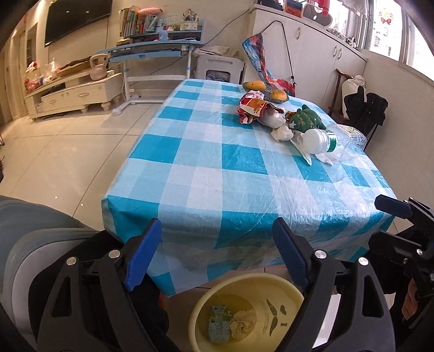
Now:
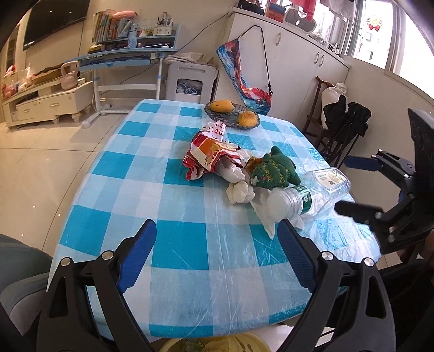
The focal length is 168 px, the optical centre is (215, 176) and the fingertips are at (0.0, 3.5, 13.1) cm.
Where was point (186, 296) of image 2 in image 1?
[253, 190]
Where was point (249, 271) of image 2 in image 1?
[298, 181]
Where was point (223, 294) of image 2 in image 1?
[282, 191]
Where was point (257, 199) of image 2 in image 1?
[295, 140]
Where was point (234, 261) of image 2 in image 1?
[285, 173]
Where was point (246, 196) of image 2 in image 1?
[287, 135]
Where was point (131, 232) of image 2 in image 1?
[202, 149]
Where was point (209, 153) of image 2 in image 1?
[257, 106]
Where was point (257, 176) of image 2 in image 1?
[293, 121]
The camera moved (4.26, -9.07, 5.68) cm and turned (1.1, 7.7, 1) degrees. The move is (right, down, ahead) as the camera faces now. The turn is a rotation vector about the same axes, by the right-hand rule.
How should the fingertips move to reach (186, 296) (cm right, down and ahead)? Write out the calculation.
In image 1: (253, 190)
Lens distortion: too large to triangulate
Estimated depth: about 12.0 cm
Right of the camera: about -2.6 cm
Down from the camera: about 10.8 cm
From the fingertips = (right, down, depth) - fingertips = (-2.6, 10.8, 12.0) - (0.0, 3.5, 13.1) = (-2.6, 7.3, -1.1) cm
Is that point where the fingertips would close? no
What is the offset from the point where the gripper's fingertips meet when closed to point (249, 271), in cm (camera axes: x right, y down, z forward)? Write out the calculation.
In image 1: (298, 181)
Lens distortion: too large to triangulate
Estimated depth: about 15.1 cm
Right of the camera: about 3.5 cm
Down from the camera: about 9.9 cm
From the fingertips = (right, down, depth) - fingertips = (3.5, 9.9, 15.1) - (0.0, 3.5, 13.1) = (3.5, 6.4, 2.0) cm
Is that point where the fingertips would close? no
